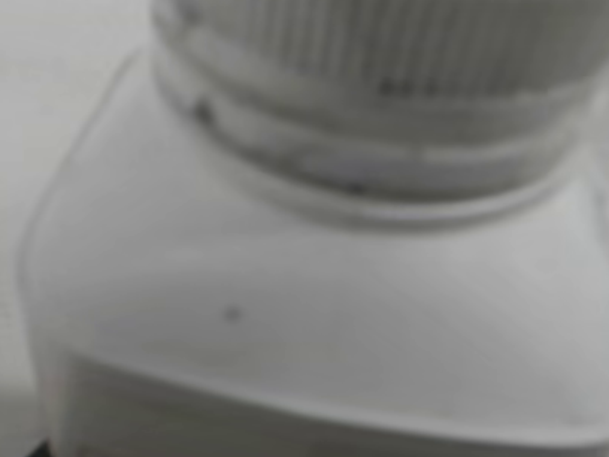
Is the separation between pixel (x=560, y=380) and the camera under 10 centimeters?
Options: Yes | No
No
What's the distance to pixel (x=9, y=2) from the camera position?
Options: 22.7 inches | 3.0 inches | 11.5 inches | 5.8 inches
11.5 inches
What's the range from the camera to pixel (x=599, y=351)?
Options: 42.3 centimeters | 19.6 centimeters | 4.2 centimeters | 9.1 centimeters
19.6 centimeters
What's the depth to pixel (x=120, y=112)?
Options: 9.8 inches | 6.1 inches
9.8 inches
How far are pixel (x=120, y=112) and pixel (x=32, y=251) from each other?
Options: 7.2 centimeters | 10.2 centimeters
7.2 centimeters
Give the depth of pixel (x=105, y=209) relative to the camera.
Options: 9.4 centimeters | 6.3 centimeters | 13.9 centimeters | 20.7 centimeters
20.7 centimeters
